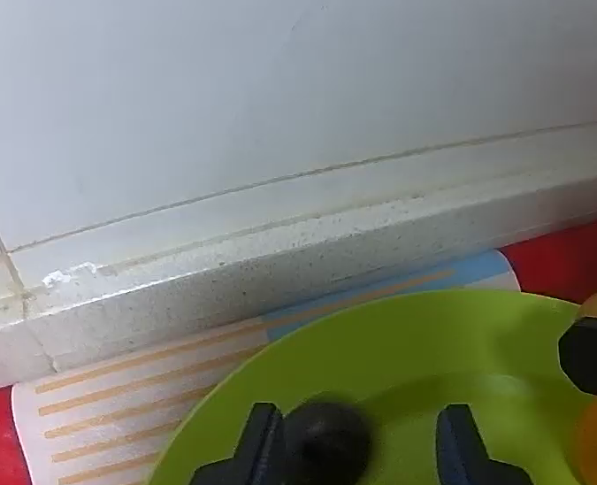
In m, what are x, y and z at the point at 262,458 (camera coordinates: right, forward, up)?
(-0.007, 0.096, -0.040)

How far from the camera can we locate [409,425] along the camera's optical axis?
6.70 inches

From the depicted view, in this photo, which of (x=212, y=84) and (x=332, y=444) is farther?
(x=212, y=84)

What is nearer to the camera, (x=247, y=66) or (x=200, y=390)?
(x=247, y=66)

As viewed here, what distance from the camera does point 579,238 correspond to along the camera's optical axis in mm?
225

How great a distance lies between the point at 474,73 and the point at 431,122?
25 mm

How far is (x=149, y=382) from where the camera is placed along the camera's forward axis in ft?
0.61

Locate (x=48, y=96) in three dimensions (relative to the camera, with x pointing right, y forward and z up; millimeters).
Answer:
(-75, 146, 44)

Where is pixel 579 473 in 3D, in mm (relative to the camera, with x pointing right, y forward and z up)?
(89, 146, -74)

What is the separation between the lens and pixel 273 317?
203mm

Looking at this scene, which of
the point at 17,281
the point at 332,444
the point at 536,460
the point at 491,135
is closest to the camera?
the point at 332,444

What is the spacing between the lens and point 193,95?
0.533ft

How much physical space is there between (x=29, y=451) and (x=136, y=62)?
135 mm

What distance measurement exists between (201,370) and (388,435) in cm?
7.0

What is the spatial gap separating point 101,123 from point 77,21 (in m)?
0.03

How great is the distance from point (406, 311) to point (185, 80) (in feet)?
0.36

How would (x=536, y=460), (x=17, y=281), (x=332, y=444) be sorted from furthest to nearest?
(x=17, y=281), (x=536, y=460), (x=332, y=444)

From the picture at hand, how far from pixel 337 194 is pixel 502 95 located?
7.7 centimetres

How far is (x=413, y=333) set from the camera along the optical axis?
188mm

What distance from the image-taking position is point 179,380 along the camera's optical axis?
0.19 meters

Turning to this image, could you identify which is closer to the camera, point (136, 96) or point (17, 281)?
point (136, 96)

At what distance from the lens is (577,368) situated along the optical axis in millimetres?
114

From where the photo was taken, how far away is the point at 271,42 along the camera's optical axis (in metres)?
0.16
